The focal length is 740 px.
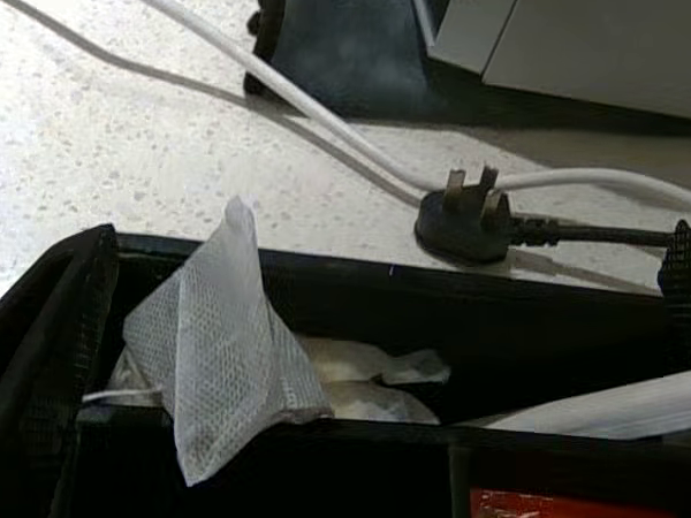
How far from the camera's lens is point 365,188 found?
31.2 cm

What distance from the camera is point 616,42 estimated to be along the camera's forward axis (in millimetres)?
331

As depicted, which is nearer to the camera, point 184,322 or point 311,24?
point 184,322

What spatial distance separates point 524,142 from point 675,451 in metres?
0.215

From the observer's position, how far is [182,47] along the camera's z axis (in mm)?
346

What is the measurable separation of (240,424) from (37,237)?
0.166 m

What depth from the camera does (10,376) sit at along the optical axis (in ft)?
0.276

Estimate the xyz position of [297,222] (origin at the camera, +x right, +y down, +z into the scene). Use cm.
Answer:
(-2.0, -1.4, 29.0)

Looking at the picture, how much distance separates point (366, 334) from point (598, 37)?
222 mm

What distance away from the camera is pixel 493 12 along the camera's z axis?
1.041ft

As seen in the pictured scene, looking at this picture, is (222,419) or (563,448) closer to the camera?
(222,419)

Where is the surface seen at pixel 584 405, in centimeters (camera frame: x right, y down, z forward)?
(5.6, 3.5, 17.4)

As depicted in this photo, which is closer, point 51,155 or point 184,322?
point 184,322

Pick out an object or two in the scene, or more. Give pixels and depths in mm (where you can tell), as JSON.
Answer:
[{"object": "black compartmented organiser box", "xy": [539, 321], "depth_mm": 177}, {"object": "white mesh pyramid tea bag", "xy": [215, 367]}]

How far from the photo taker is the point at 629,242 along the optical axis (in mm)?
324

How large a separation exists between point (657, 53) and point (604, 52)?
25mm

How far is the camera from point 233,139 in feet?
1.026

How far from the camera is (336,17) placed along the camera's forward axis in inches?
13.57
